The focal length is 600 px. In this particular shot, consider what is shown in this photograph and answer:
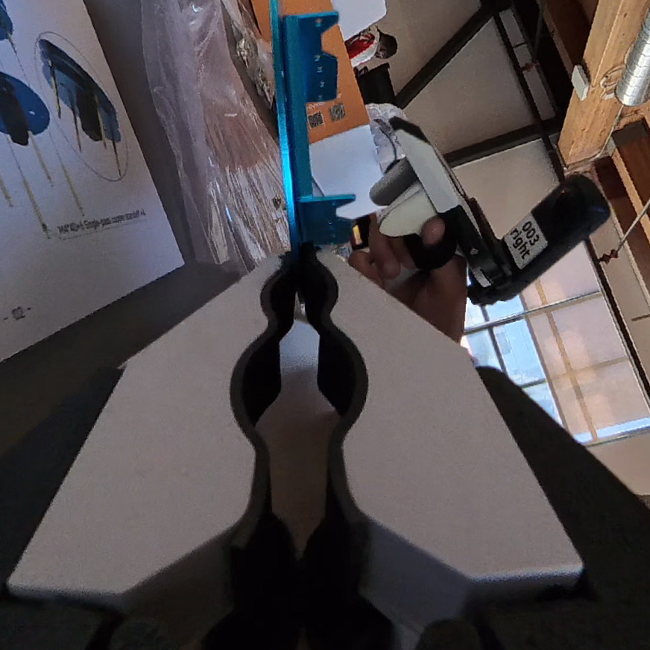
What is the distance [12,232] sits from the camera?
131 mm

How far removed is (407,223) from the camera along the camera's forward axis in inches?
16.81

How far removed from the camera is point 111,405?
0.09 m

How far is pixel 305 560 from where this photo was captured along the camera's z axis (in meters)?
0.26

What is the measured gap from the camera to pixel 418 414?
8.8 centimetres

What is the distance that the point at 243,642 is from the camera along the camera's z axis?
18.5cm

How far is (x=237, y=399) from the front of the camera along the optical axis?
9.0 cm

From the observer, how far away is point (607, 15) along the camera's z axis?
4.45 m
